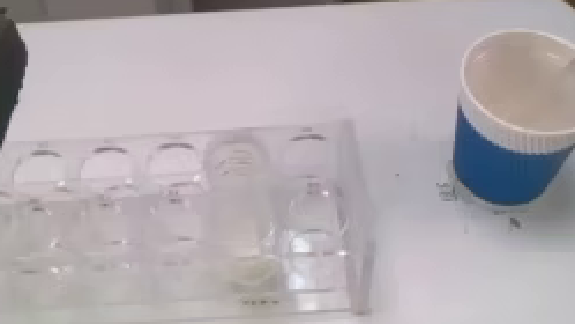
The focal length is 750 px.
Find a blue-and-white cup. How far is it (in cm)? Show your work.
Location: (525, 107)
Opposite edges: (520, 204), (535, 31)
Apparent span = √((535 - 520)² + (204 - 31)²) = 174 px
True span ≈ 10.1 cm
Depth = focal length × true span / apparent span = 750 × 10.1 / 174 = 43.5 cm
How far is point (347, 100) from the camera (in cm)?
51.5
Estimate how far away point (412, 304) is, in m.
0.42
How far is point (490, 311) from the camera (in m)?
0.41
